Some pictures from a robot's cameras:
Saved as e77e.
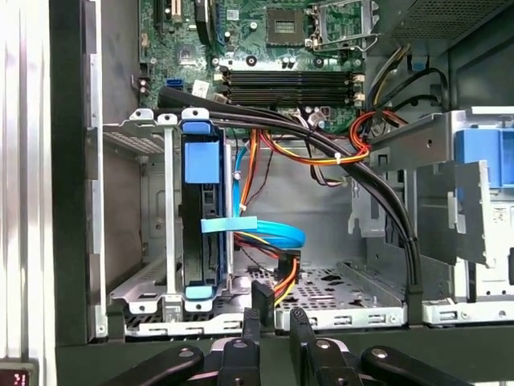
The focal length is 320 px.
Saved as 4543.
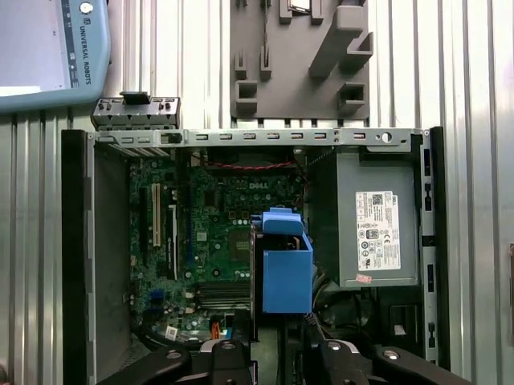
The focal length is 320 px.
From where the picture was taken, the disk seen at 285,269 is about one hundred twenty-six millimetres away.
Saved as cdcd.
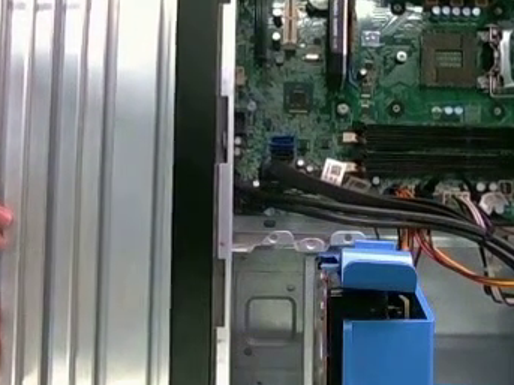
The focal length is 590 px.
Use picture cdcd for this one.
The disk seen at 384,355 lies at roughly one hundred twenty-two millimetres from the camera.
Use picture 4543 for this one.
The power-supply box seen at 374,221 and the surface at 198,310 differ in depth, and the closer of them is the power-supply box seen at 374,221.
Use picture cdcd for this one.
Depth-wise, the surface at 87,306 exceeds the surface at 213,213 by one hundred seventy-nine millimetres.
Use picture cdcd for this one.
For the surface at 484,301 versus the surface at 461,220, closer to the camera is the surface at 461,220.
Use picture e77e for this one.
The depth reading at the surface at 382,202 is two hundred fifty-two millimetres.
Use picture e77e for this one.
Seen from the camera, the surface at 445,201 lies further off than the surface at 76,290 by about thirty-two millimetres.
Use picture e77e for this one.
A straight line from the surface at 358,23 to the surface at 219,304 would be three hundred thirty millimetres long.
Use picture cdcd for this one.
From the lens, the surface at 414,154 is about four hundred seventeen millimetres away.
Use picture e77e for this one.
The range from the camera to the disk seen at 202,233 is two hundred nine millimetres.
